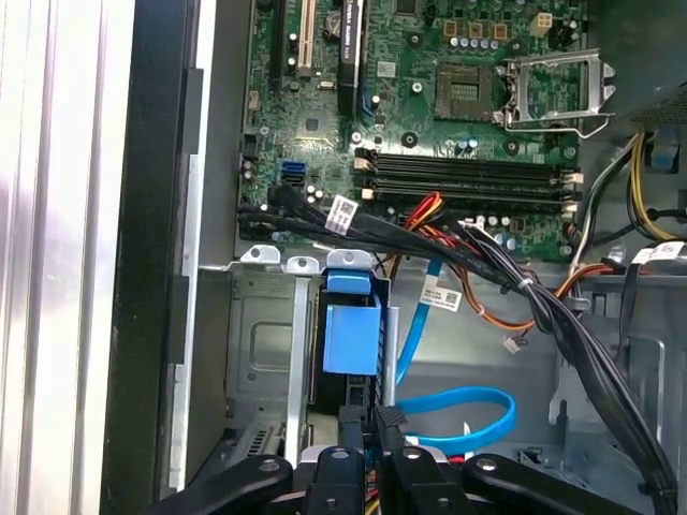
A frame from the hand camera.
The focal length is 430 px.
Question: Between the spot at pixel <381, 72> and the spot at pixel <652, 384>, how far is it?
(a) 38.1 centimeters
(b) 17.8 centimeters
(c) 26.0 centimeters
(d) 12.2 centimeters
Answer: c

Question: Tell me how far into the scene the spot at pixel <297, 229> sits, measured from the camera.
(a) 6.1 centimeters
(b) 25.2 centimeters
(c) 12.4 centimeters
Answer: b

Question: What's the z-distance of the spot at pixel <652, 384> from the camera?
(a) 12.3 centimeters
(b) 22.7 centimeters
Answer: b

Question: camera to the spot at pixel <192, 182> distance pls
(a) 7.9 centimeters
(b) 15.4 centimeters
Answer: b

